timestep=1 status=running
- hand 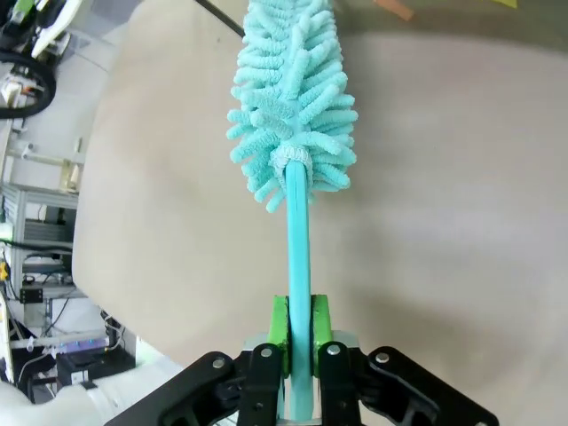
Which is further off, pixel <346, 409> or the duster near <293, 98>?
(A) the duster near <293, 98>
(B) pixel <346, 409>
(A)

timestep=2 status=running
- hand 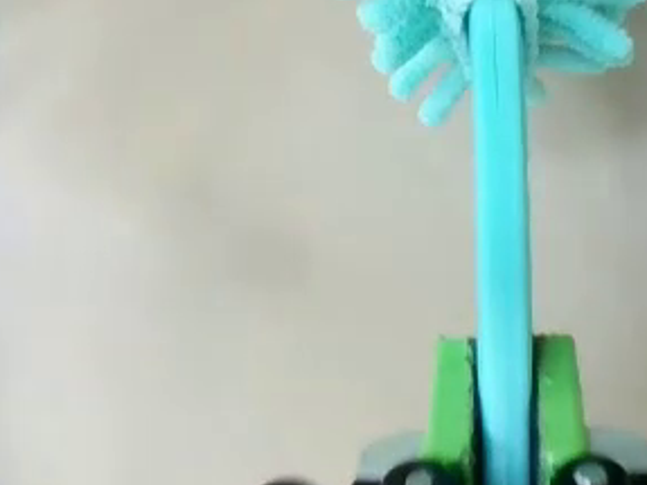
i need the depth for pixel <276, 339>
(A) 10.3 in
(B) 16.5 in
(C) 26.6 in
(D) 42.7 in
(B)

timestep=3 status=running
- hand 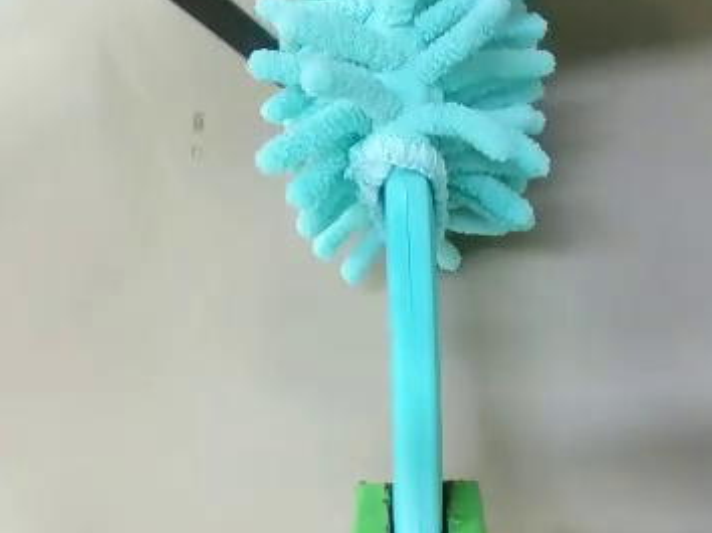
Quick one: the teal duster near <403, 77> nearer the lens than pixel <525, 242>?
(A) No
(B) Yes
(B)

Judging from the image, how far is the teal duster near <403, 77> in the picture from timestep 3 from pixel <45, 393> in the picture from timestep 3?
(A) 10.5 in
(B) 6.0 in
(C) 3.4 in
(A)

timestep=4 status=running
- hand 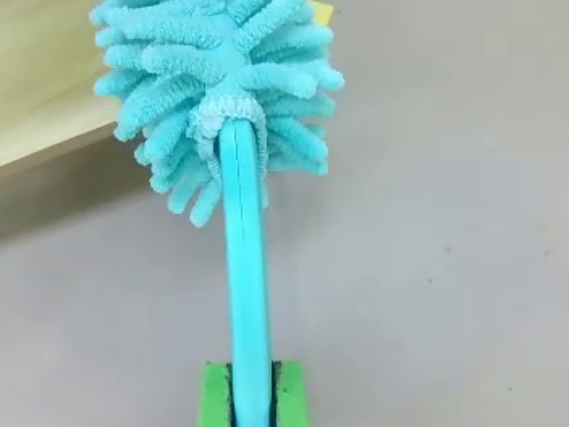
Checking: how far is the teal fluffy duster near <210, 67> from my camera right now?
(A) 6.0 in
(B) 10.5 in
(A)

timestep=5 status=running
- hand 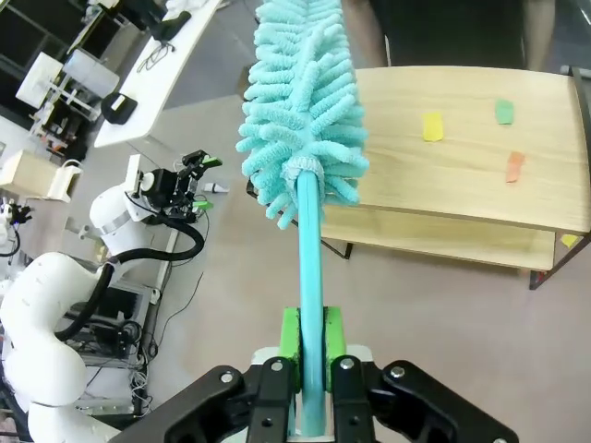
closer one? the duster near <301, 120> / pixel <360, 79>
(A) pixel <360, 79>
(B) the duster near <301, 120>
(B)

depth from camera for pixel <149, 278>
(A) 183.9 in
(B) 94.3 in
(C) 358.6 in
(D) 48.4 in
(B)

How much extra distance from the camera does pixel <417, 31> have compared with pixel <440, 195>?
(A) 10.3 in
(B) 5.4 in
(A)

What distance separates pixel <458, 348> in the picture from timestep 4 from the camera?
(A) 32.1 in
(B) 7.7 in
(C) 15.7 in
(C)

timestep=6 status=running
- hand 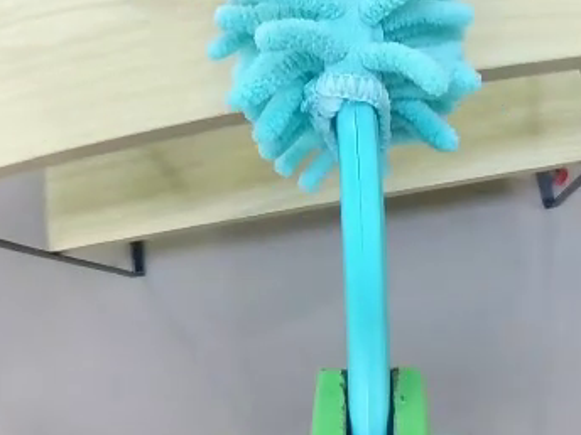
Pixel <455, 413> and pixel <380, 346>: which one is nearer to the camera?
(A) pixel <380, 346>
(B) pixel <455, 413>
(A)

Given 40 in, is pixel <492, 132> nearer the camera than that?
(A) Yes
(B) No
(A)

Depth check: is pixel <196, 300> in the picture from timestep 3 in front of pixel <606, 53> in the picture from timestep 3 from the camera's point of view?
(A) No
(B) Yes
(A)

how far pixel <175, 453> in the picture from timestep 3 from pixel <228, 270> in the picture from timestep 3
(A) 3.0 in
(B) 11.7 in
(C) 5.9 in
(A)

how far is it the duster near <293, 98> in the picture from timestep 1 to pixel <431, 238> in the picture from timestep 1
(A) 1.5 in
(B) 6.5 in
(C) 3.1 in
(B)

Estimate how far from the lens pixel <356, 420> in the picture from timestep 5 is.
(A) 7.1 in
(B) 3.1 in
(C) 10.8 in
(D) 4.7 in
(B)

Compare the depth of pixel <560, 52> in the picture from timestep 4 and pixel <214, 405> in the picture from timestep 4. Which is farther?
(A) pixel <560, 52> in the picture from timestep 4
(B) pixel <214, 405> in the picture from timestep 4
(A)

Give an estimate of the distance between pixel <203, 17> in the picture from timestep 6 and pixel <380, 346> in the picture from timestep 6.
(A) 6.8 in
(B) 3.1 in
(A)

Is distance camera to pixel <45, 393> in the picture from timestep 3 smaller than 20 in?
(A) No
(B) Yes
(B)

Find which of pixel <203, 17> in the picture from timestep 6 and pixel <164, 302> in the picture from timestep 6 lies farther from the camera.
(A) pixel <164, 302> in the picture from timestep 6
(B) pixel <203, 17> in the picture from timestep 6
(A)

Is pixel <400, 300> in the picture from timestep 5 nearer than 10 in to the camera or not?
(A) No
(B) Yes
(A)

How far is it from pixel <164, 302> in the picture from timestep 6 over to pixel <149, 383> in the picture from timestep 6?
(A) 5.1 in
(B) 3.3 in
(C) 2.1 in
(B)

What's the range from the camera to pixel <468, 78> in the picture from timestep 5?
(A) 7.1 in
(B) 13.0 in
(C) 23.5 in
(B)

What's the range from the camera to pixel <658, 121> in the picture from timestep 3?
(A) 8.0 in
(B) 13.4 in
(A)

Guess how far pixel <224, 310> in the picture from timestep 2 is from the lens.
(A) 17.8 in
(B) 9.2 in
(A)

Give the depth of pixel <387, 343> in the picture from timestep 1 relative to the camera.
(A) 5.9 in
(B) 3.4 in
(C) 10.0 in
(C)

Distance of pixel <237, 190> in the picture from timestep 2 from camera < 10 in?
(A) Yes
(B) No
(B)

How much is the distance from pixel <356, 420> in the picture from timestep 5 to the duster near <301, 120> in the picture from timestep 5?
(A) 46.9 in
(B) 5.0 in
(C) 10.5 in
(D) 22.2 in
(B)

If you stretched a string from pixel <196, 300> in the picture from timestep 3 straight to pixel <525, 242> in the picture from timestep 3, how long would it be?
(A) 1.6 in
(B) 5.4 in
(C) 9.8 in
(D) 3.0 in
(B)

